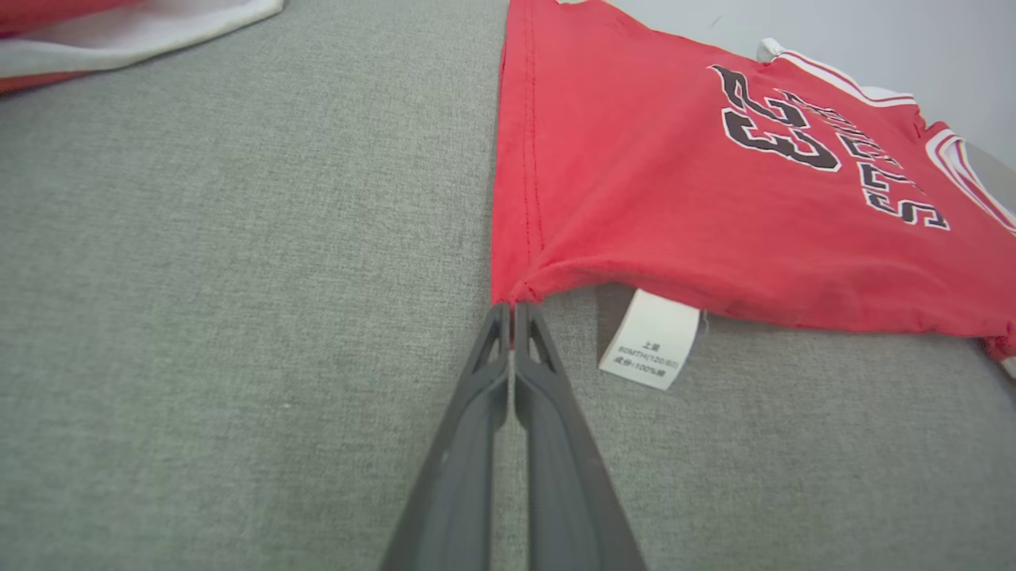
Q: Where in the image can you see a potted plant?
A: This photo doesn't show any potted plant.
